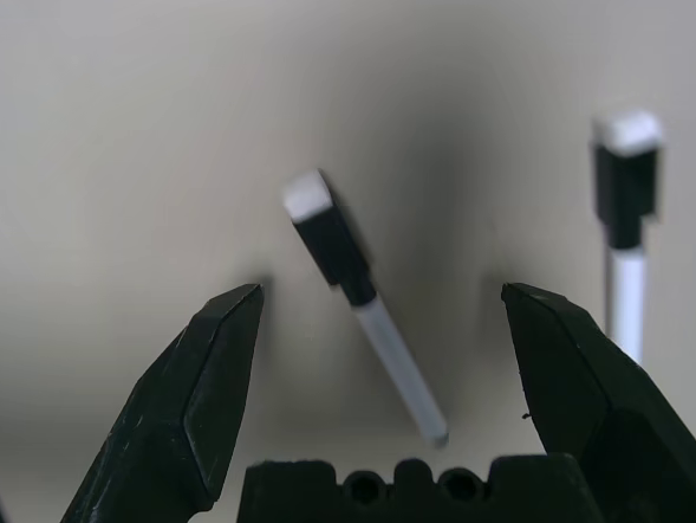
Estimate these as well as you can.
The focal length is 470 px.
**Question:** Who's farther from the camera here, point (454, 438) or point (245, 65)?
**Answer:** Point (454, 438)

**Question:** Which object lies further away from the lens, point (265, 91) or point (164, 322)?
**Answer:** Point (164, 322)

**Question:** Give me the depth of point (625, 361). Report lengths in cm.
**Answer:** About 8.6 cm

